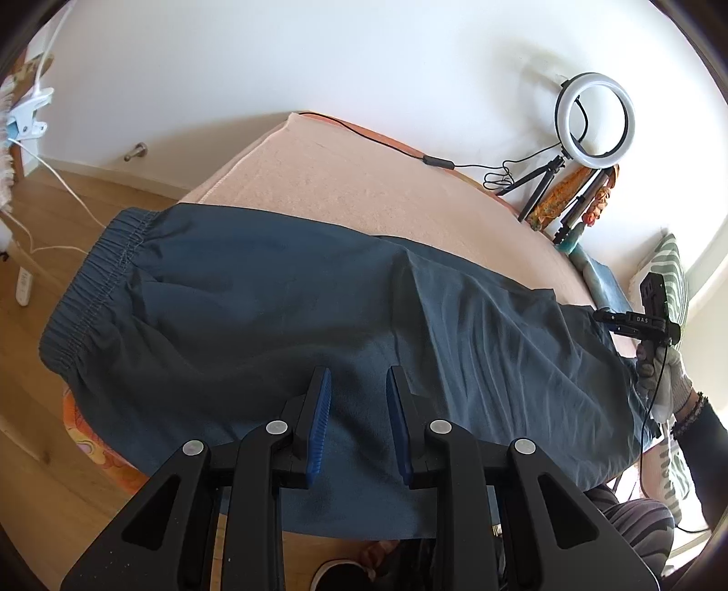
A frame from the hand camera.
1. Camera-to-dark blue pants at pixel x=291, y=308 range (inches)? A rough figure will do.
about 6 in
2. Of the surface at x=414, y=84 and the peach blanket at pixel x=328, y=181, which one is farther from the camera?
the surface at x=414, y=84
3. Does the surface at x=426, y=152 or the surface at x=193, y=263 sit farther from the camera?
the surface at x=426, y=152
4. How far is the peach blanket at pixel x=328, y=181 to the dark blue pants at pixel x=291, y=308 (inches)? A rough figure will do.
about 8 in
5. Find the depth of the surface at x=162, y=337. (in inches) A rough figure will do.
about 4 in
6. Give me the depth of the surface at x=485, y=150. (in inches) A rough figure will do.
about 21 in
7. How much depth separates the surface at x=231, y=248 from the surface at x=459, y=184 (inches)? A rough figure will do.
about 14 in
8. I'd like to know the distance between the surface at x=414, y=84 and the surface at x=193, y=263. (in inches) A rough figure will do.
about 22 in
